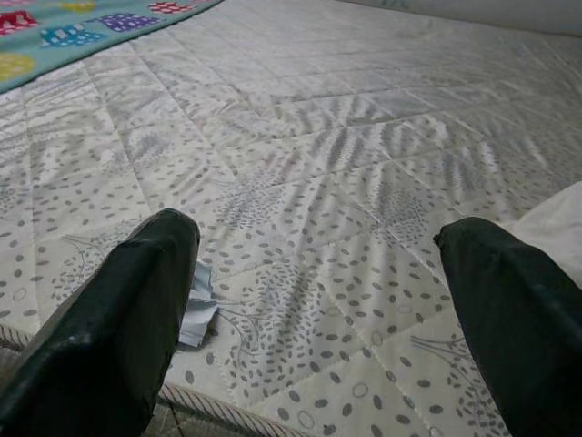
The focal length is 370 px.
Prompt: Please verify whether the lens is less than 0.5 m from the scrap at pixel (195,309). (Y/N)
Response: Y

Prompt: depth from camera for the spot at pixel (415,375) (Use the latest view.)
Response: 0.258 m

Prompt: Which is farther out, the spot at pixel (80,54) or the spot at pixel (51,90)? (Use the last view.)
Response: The spot at pixel (80,54)

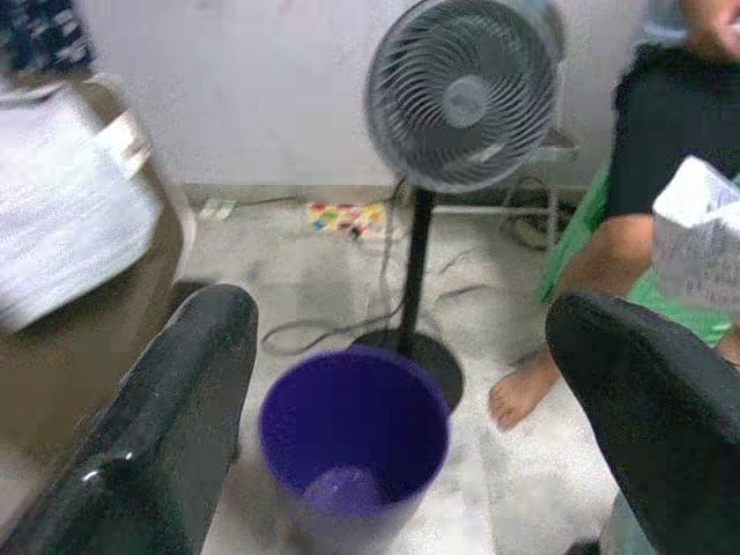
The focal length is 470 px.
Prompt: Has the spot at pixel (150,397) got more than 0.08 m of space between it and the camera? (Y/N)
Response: N

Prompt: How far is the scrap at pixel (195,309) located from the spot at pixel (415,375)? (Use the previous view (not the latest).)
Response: 0.163 m

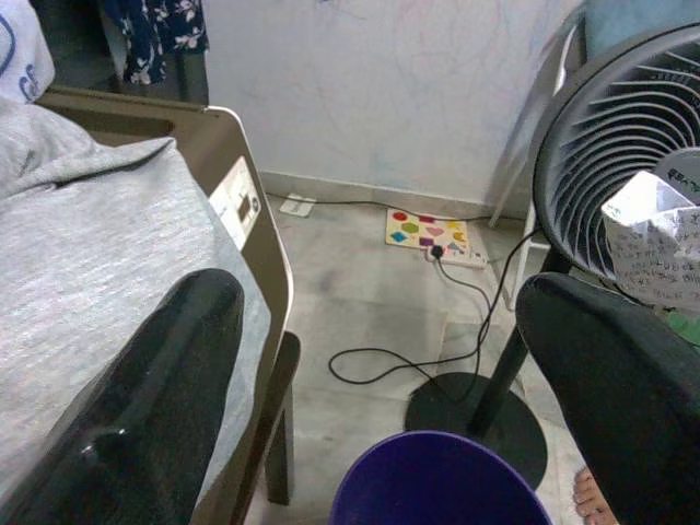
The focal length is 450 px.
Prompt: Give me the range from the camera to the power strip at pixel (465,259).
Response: 1.405 m

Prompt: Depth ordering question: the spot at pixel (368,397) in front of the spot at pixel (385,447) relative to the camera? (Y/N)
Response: N

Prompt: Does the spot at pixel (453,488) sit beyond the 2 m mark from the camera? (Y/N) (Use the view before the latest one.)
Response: N

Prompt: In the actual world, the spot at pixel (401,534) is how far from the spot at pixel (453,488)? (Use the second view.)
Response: 0.140 m

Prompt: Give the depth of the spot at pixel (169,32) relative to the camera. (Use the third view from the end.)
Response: 0.827 m

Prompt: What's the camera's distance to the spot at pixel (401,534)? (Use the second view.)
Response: 0.838 m

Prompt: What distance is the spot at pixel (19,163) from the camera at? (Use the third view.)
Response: 0.205 m

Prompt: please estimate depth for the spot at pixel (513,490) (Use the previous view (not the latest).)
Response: 0.923 m

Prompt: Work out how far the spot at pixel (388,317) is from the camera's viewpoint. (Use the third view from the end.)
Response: 0.293 m

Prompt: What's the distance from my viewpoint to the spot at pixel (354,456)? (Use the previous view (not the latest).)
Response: 0.891 m

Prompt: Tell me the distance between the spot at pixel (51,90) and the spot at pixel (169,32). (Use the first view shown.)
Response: 0.361 m

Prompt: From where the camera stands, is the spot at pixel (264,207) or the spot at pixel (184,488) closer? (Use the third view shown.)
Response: The spot at pixel (184,488)

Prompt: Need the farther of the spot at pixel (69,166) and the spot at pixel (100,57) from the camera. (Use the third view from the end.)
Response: The spot at pixel (100,57)

